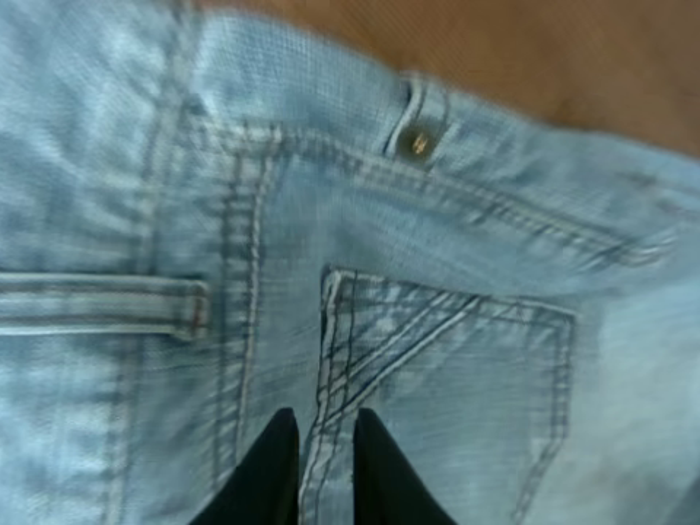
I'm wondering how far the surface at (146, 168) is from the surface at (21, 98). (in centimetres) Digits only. 3.5
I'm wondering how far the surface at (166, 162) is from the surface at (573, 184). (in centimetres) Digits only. 18.1
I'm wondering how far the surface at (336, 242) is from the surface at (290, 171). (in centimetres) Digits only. 3.1
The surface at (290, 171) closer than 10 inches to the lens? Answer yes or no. Yes
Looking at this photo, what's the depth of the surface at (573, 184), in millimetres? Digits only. 225
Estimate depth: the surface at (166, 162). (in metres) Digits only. 0.139
